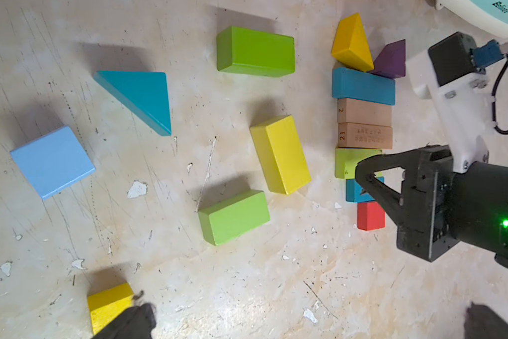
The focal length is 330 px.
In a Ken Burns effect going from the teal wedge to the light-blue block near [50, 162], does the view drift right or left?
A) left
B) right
A
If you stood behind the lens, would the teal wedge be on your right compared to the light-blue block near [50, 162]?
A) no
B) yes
B
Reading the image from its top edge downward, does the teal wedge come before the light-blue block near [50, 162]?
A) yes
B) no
A
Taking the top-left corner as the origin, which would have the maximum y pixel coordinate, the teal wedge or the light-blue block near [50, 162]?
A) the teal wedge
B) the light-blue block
B
